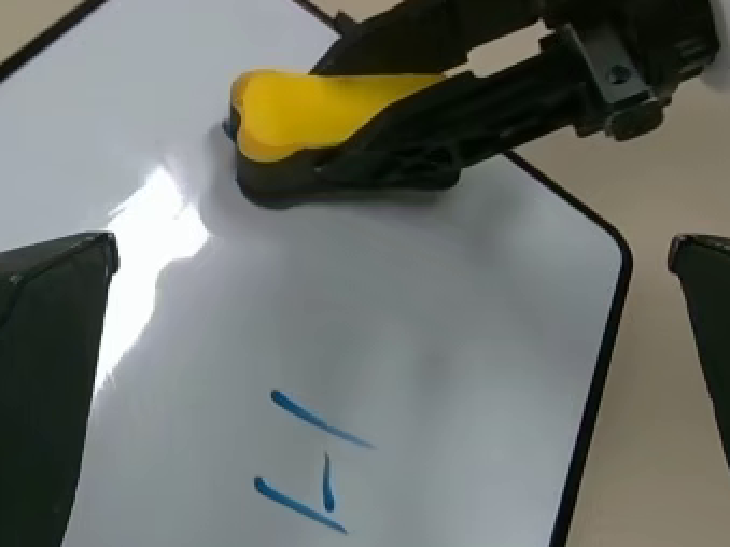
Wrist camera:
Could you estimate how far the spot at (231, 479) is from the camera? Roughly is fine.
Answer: 210 mm, roughly.
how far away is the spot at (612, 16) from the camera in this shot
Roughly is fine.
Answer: About 213 mm.
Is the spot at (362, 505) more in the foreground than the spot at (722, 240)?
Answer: No
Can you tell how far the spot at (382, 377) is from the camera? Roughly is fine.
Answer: Approximately 245 mm.
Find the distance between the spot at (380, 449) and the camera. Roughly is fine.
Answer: Close to 234 mm.
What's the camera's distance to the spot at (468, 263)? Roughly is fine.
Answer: Estimated at 282 mm.
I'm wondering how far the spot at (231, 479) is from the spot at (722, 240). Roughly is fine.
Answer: Just about 142 mm.
